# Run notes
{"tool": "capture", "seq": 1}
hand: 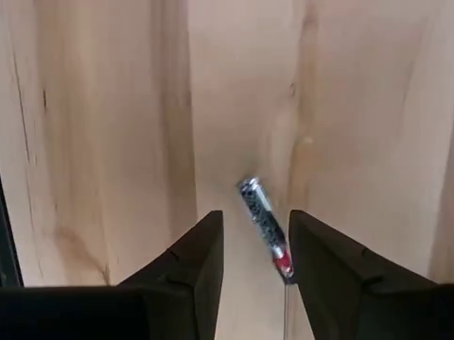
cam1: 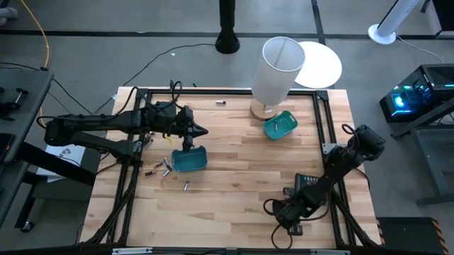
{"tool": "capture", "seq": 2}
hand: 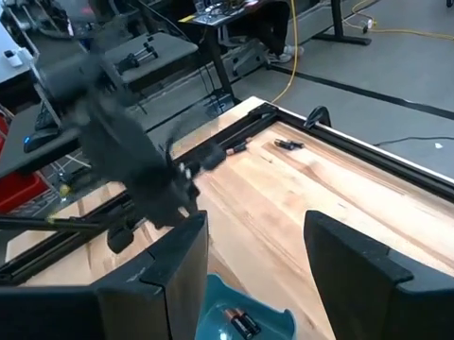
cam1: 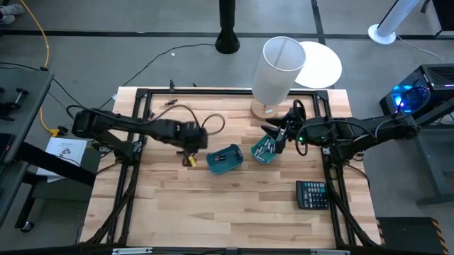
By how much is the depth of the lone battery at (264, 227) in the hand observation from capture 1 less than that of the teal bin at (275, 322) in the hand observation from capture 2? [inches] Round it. 11 inches
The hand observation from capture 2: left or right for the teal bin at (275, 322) Right
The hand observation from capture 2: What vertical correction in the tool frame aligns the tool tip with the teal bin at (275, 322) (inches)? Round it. Down by 10 inches
